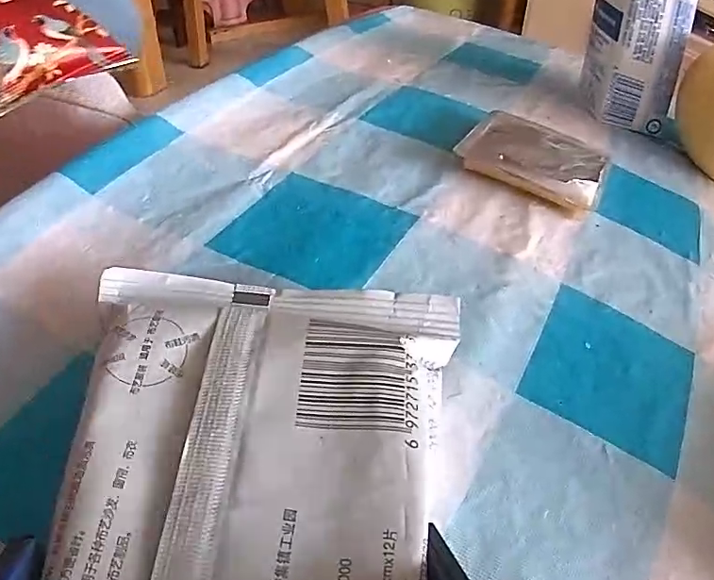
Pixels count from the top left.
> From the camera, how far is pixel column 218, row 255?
18.9 cm
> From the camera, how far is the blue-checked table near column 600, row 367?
17.0 cm
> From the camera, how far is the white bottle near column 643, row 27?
26.2 cm
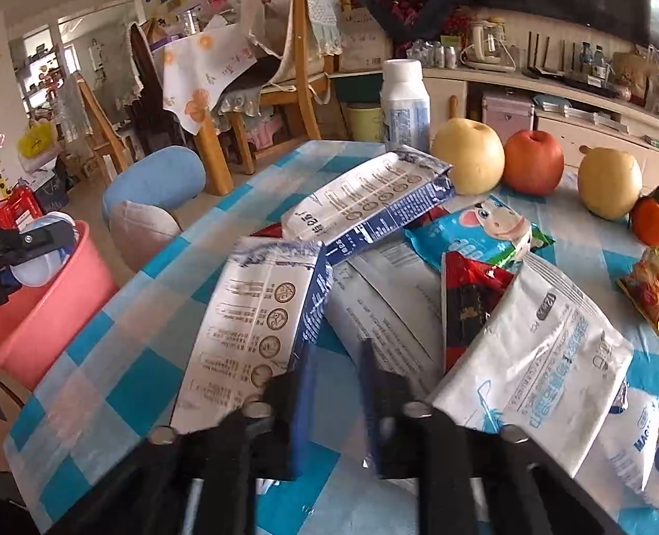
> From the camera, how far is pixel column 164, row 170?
59.8 cm
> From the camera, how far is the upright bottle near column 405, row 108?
28.0 cm
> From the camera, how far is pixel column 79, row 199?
214.3 cm
